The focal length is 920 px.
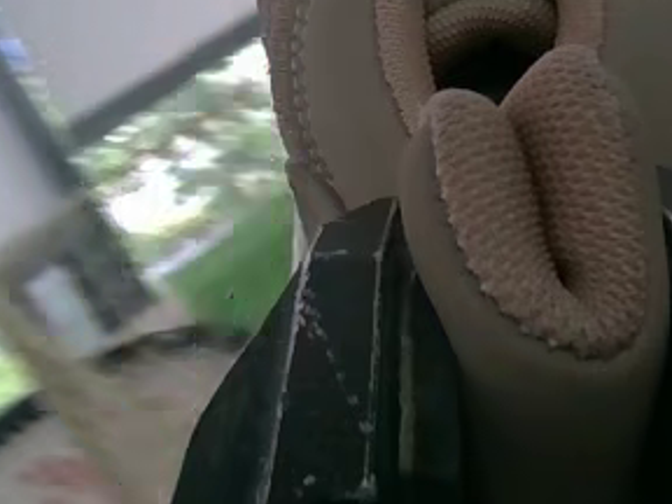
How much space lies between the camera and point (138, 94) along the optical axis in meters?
0.848

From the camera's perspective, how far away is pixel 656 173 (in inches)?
2.99

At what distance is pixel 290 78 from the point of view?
0.105 m

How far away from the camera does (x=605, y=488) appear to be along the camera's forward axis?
0.069 meters

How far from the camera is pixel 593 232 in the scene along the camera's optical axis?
0.219ft

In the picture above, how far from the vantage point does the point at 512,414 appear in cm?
6.5

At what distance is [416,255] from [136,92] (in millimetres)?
811

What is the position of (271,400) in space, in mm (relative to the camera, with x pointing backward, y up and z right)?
(-63, -9, -4)

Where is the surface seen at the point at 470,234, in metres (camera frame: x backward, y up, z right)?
(-0.066, 0.001, 0.010)

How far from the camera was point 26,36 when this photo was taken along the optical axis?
0.798 meters

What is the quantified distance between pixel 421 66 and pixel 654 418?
0.041m

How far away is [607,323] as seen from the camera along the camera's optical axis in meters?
0.063

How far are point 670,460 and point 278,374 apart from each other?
2.9cm

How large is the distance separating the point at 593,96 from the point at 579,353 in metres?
0.022

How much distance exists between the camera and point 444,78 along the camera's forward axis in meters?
0.099

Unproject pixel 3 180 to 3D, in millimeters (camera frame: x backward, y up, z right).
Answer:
(-799, 61, -274)

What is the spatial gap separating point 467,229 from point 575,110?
0.048ft

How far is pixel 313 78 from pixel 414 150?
0.103 feet
